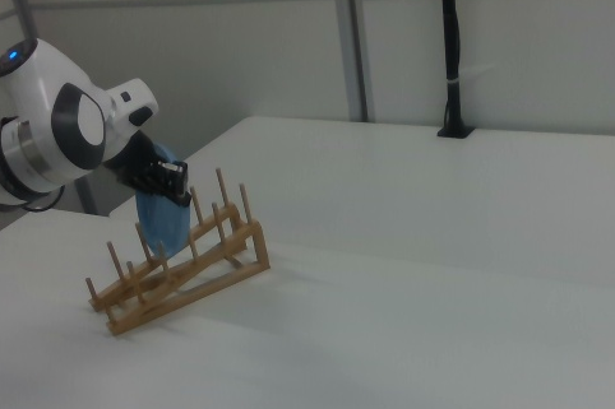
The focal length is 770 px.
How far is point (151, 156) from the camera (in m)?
1.125
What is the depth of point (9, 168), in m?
0.946
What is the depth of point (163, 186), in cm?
118.0
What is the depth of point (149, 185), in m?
1.188
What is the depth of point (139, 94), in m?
1.066
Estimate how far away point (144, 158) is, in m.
1.116
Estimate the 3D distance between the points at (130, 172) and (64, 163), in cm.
18.1
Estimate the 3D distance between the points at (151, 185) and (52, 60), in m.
0.268
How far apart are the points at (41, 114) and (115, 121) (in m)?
0.130
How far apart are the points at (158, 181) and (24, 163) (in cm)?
25.3
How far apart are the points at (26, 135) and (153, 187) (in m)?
0.278
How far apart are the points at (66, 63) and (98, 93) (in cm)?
6.2
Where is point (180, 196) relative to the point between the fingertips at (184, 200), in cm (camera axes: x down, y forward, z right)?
-0.3, -2.7, -0.1
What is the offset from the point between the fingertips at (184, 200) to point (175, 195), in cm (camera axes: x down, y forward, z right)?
-0.4, -3.5, -0.7
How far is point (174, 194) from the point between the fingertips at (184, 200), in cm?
4.5
